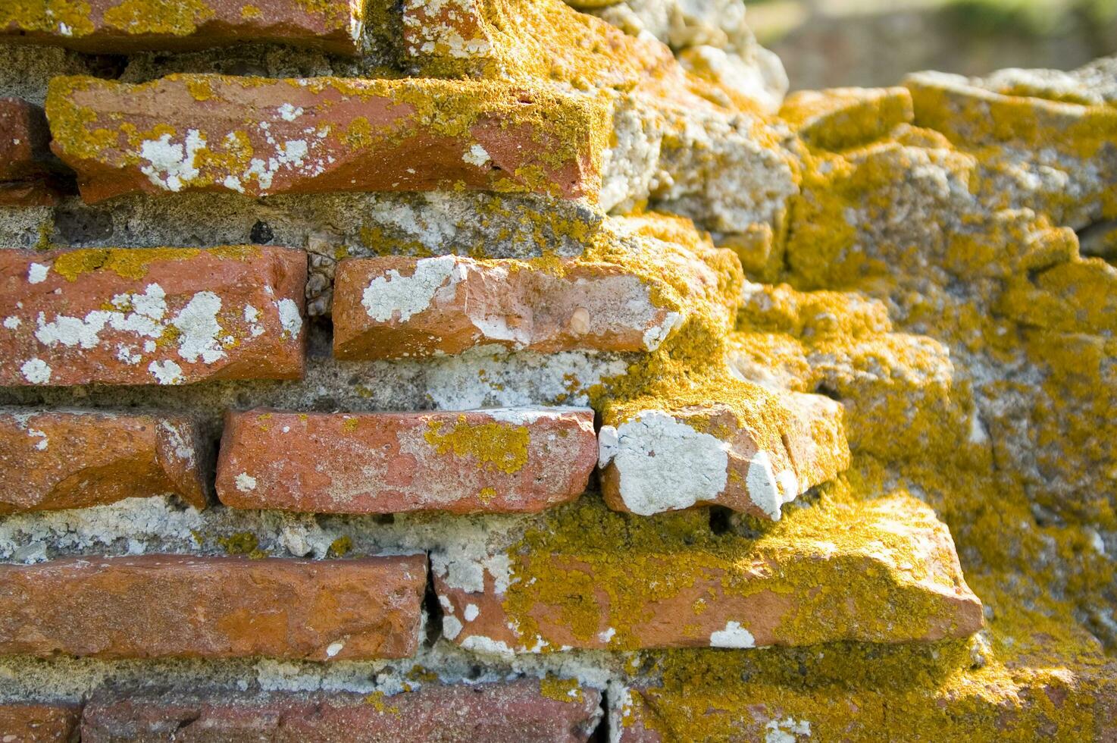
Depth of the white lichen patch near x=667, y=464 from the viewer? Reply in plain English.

I'd estimate 0.595m.

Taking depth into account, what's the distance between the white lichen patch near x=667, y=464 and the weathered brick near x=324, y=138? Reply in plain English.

approx 0.239m

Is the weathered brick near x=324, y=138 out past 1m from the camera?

no

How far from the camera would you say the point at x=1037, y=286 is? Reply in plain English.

0.735m, roughly.

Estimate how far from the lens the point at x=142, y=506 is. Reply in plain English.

Roughly 0.605m from the viewpoint.

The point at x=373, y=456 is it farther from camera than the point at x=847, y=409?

no

